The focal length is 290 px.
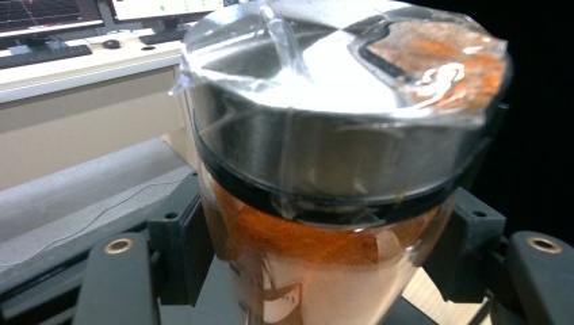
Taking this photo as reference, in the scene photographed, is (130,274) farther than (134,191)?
No

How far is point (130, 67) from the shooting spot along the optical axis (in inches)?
53.29

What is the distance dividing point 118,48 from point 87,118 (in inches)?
16.25

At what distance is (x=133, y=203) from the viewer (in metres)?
1.66

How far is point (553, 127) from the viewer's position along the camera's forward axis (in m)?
0.86

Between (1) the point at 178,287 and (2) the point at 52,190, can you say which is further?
(2) the point at 52,190

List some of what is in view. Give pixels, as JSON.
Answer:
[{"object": "jar", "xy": [325, 229]}]

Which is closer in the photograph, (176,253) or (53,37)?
(176,253)

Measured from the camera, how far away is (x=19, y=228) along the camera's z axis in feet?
4.94

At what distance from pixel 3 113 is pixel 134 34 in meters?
0.80

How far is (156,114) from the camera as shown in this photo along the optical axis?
1.56 meters

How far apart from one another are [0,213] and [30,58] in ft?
2.84

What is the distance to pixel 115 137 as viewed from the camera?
1.48 m

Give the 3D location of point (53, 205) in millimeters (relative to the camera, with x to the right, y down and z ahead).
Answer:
(-1315, 238, 1641)

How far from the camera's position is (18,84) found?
1168 mm

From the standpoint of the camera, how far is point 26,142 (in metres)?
1.24

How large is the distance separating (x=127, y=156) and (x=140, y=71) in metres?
0.85

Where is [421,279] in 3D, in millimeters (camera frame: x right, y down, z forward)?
(248, 216, 539)
